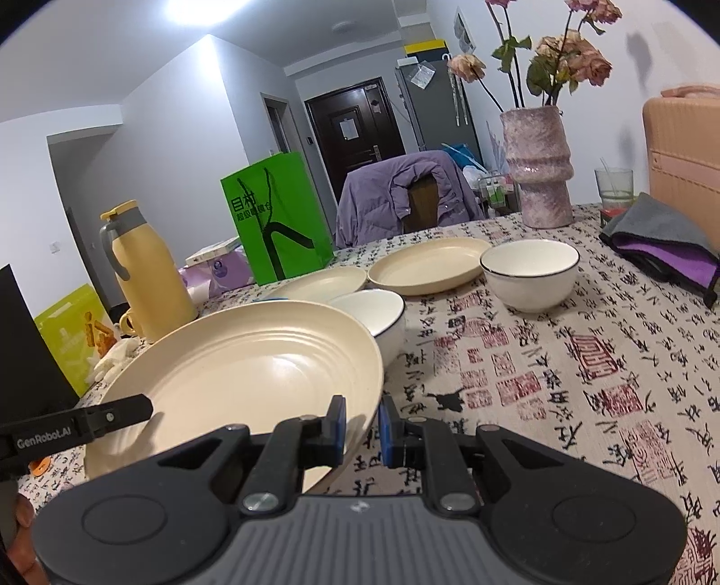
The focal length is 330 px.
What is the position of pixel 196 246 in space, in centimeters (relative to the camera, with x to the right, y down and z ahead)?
(-170.8, -81.5, 312.5)

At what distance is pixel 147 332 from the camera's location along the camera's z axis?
64.7cm

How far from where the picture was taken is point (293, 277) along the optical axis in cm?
75.3

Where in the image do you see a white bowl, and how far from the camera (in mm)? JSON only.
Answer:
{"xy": [378, 315], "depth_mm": 359}

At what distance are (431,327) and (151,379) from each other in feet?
0.975

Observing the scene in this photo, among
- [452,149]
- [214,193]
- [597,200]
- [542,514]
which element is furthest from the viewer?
[214,193]

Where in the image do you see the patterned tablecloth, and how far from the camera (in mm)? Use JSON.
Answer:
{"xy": [585, 383], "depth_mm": 231}

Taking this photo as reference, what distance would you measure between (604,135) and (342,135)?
15.028 feet

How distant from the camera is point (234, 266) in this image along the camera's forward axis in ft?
2.612

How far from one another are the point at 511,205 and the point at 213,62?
2922 mm

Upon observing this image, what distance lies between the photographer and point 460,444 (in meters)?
0.086

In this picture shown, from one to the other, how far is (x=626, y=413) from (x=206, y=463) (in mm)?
269

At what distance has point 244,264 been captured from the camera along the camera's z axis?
79.2cm

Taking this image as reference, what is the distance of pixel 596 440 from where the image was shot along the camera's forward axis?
0.183m

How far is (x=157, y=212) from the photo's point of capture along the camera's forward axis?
9.800 ft

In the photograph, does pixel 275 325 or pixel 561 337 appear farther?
pixel 561 337

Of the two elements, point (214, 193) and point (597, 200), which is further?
point (214, 193)

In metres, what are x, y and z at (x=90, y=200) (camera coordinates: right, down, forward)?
(-3.445, -1.581, 2.985)

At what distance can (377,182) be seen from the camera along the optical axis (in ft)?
4.228
